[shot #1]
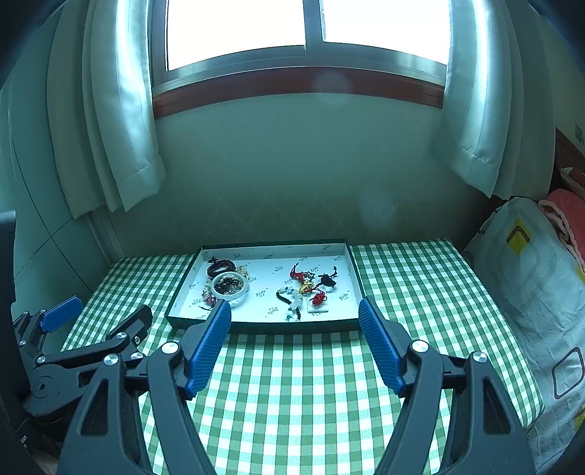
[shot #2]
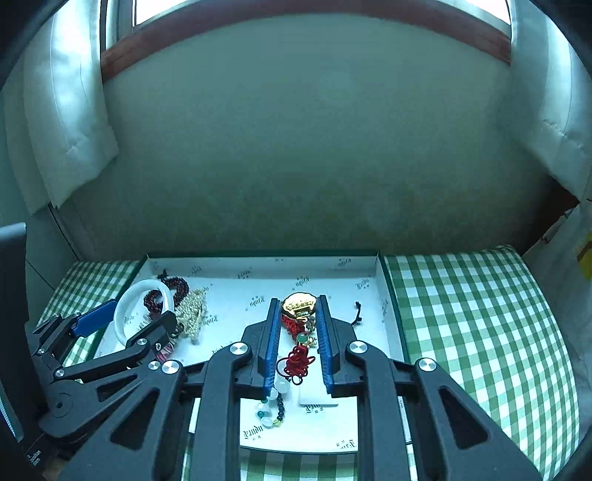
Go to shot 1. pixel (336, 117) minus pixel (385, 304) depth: 0.116 m.
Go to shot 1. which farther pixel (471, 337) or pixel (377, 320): Pixel (471, 337).
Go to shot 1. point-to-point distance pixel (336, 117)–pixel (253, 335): 0.505 m.
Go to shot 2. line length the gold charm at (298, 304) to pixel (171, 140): 0.397 m.
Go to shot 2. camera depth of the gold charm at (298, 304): 0.129 m.
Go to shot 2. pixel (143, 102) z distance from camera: 0.281 m.
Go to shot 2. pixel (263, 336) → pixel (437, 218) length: 0.470 m.
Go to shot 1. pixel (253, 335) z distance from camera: 0.331 m.
